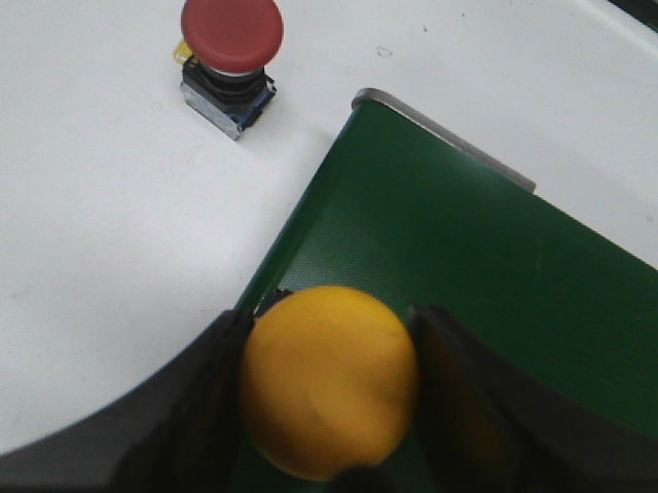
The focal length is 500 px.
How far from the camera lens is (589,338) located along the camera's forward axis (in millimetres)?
198

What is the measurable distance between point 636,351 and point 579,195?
0.116 metres

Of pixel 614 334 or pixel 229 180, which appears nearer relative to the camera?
pixel 614 334

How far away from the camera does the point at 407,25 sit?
296mm

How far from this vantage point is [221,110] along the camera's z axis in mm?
238

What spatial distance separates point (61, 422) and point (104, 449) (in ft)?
0.622

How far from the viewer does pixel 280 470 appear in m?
0.169

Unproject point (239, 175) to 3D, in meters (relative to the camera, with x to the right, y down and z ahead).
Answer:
(-0.047, -0.025, 0.260)

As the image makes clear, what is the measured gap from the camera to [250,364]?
10.6cm

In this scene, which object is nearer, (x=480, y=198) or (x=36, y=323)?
(x=480, y=198)

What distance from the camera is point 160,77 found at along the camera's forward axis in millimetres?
263

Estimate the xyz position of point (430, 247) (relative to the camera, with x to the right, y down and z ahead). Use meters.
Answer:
(0.039, 0.009, 0.195)

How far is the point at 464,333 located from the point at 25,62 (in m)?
0.254

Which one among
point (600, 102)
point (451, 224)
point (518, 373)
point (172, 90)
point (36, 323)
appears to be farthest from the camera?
point (600, 102)

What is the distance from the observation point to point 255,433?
105 mm

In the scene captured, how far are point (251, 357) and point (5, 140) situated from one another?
20.6 cm

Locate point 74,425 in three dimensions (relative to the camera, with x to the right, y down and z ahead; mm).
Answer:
(-36, 29, 72)

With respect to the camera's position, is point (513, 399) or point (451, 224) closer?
point (513, 399)

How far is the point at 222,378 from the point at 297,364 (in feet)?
0.050

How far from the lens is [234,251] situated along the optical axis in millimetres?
252

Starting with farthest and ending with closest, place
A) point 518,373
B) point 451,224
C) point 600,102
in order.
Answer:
point 600,102 > point 451,224 > point 518,373

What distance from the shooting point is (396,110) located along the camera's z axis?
20.3 cm

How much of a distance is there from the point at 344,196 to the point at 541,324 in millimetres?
91
